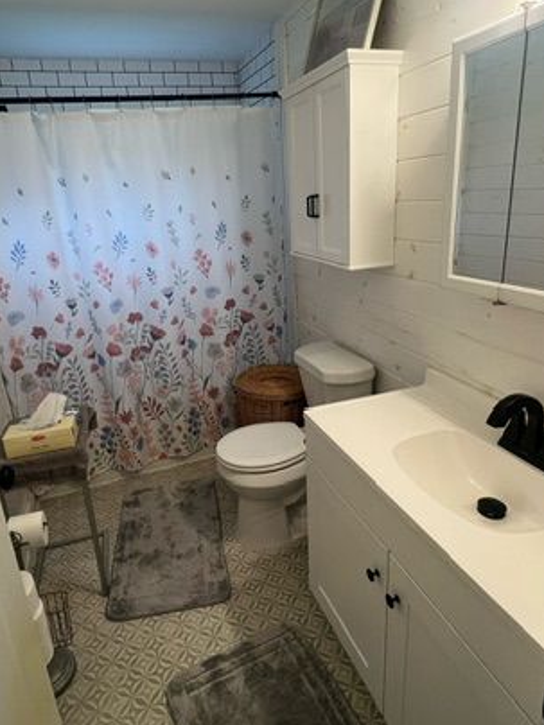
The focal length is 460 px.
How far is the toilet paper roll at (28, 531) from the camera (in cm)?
148.3
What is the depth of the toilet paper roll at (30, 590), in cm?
132.0
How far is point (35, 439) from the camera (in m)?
1.74
